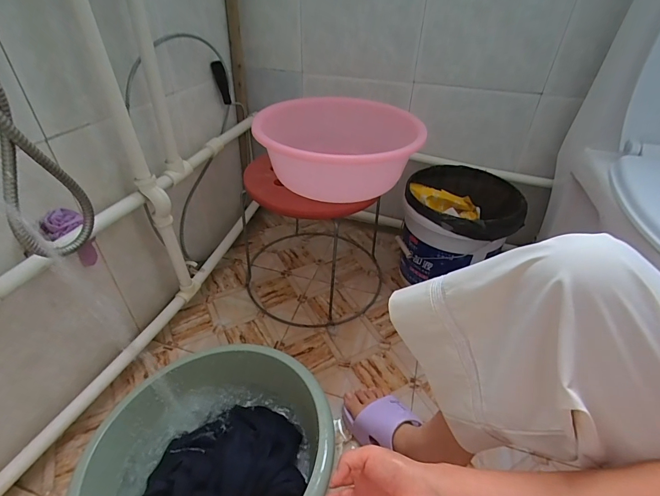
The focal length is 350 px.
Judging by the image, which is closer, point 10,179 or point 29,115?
point 10,179

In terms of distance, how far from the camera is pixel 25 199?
1.674 ft

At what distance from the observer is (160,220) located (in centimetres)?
67.2

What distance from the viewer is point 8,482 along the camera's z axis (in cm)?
50.6

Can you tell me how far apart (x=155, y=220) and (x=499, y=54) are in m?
0.844

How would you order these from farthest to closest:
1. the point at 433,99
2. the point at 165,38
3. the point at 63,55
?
the point at 433,99
the point at 165,38
the point at 63,55

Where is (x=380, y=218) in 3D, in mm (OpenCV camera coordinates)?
(157, -93, 1100)

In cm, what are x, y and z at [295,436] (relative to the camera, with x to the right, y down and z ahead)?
(-5.5, 30.3, 56.5)

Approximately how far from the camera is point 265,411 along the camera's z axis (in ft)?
1.944

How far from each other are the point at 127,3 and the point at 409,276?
2.512 feet

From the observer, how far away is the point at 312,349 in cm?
77.2

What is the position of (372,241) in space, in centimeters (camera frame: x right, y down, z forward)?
(12.9, -1.9, 106.7)

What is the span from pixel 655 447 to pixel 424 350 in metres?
0.225

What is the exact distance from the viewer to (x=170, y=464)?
1.685 feet

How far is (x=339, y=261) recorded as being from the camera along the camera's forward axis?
996 mm

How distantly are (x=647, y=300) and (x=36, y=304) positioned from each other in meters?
0.747

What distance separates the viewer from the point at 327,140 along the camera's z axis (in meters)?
0.828

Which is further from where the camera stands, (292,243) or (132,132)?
(292,243)

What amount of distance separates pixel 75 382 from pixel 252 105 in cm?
75.7

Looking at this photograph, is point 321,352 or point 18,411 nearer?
point 18,411

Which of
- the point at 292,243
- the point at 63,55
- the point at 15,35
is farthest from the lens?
the point at 292,243

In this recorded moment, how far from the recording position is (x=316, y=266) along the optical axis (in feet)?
3.177

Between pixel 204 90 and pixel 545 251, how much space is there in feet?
2.594
